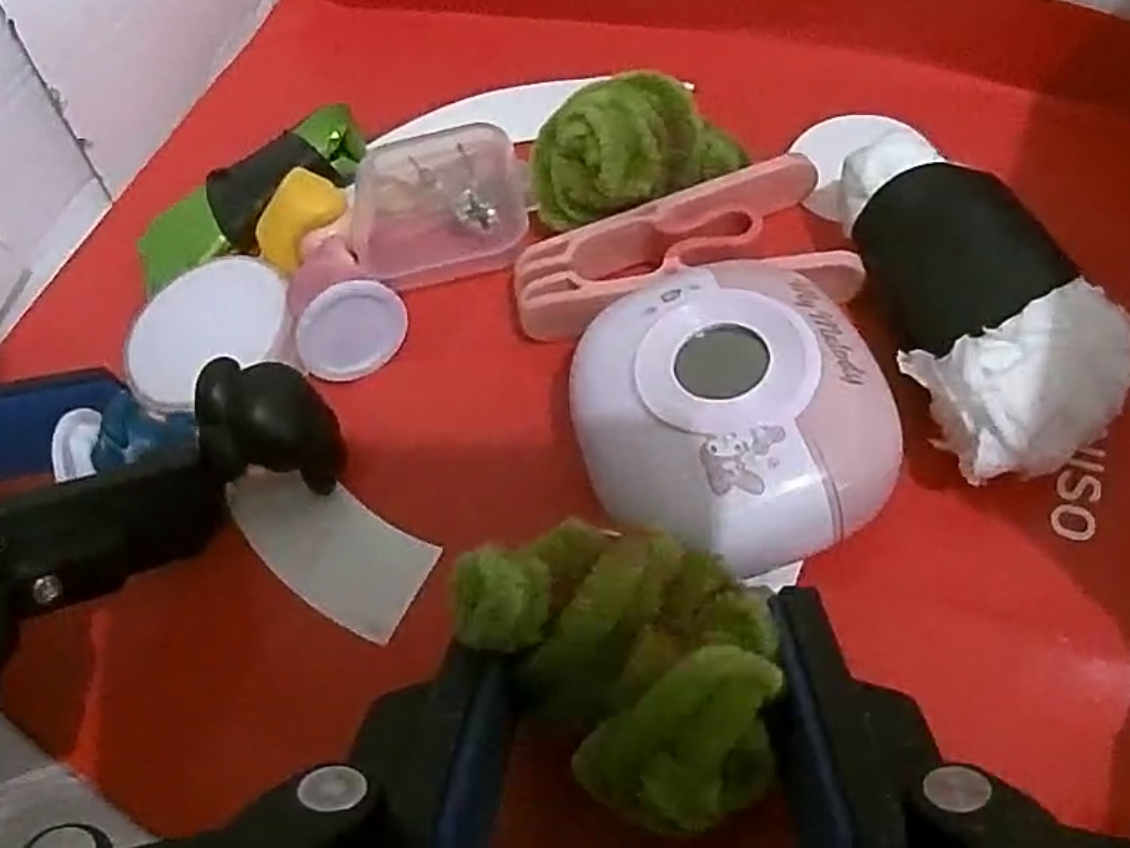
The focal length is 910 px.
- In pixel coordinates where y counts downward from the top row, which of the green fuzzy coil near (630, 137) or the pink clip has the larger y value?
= the pink clip
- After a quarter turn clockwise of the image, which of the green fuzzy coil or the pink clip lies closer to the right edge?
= the green fuzzy coil
